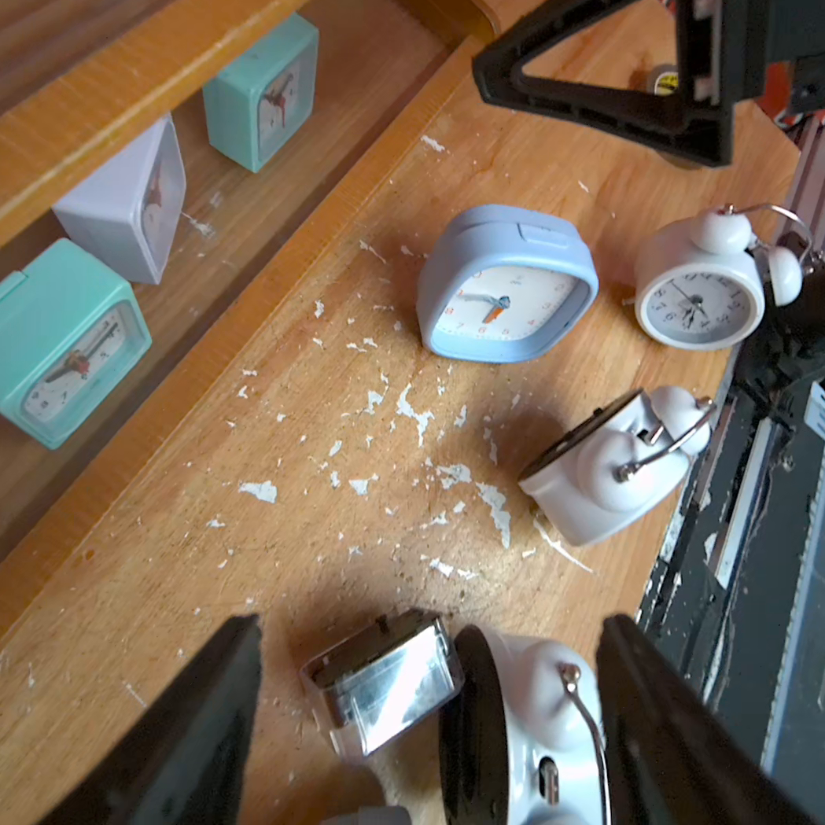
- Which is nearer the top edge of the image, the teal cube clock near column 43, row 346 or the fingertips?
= the teal cube clock near column 43, row 346
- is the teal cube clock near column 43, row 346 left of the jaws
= yes
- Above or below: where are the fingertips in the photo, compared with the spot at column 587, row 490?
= below
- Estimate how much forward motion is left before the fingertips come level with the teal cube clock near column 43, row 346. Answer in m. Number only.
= 0.102
